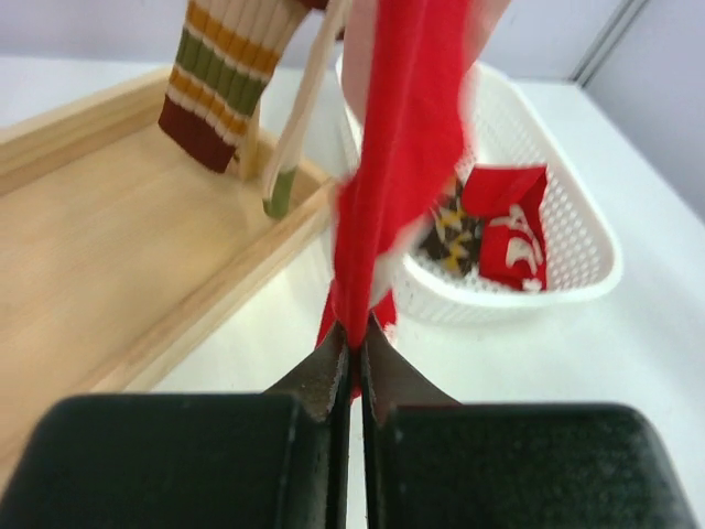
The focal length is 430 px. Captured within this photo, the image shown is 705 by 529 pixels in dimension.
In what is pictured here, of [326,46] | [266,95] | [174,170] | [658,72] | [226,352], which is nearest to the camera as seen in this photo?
[326,46]

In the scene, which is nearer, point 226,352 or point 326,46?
point 326,46

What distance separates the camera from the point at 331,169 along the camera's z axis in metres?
0.492

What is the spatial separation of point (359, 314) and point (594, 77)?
0.898 m

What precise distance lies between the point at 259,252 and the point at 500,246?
0.829 feet

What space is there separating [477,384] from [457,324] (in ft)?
0.190

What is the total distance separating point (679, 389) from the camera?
0.432 metres

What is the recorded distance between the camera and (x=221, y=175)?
0.442 m

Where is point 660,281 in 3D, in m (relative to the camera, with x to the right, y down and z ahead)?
(0.370, 0.019, 0.522)

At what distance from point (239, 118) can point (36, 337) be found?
0.729ft

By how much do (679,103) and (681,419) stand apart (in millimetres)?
528

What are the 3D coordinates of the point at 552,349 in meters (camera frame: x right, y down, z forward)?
(0.191, 0.082, 0.423)

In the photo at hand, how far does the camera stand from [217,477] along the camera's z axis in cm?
3.1

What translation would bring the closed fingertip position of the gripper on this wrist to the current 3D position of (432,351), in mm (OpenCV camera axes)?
(68, 58, 240)

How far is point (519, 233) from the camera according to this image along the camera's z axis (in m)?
0.462

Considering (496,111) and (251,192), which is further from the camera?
(496,111)

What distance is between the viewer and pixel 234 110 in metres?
0.338

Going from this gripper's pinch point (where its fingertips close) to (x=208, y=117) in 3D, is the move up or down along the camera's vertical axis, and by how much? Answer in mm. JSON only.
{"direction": "up", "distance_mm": 141}

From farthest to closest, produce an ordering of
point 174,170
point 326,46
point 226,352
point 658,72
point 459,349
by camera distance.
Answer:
1. point 658,72
2. point 174,170
3. point 459,349
4. point 226,352
5. point 326,46

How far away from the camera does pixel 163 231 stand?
38.6 cm

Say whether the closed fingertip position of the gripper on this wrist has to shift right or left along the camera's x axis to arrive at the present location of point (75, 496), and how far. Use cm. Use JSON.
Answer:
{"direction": "left", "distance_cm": 1.8}

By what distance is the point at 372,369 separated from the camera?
0.094 metres

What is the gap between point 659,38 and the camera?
693 millimetres

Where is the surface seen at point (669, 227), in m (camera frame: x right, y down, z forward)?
(0.433, -0.054, 0.594)

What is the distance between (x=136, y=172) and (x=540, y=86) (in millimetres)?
669

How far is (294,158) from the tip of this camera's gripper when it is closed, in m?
0.226
